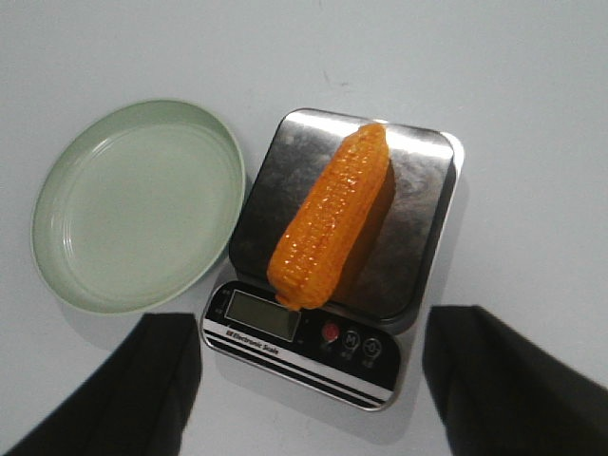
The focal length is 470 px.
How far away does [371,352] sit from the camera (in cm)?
30.3

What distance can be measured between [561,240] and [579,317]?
0.052 m

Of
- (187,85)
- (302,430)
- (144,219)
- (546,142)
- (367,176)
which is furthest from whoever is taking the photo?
(187,85)

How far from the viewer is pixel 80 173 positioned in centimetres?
43.5

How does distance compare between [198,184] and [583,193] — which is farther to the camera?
[198,184]

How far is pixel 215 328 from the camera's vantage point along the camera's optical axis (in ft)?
1.102

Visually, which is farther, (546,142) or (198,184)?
(198,184)

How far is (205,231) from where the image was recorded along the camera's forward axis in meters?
0.384

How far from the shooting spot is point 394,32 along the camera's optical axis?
1.394ft

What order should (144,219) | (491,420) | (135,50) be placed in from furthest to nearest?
(135,50), (144,219), (491,420)

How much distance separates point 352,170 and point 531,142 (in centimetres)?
15.4

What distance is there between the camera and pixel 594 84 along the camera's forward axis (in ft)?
1.183

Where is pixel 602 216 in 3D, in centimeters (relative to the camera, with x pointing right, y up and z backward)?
(20.6, 0.0, -32.2)

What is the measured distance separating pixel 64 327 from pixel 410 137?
319 mm

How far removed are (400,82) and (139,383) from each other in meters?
0.364

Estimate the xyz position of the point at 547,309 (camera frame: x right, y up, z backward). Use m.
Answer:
(0.161, -0.060, -0.309)

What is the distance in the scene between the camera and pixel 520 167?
1.144ft

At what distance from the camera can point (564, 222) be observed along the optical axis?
327mm

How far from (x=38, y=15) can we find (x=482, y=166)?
0.539m

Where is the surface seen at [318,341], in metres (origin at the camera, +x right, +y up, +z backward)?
(0.012, -0.084, -0.314)

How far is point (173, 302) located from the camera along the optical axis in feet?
1.229

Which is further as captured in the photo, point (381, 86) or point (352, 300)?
point (381, 86)

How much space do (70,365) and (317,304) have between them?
8.83 inches
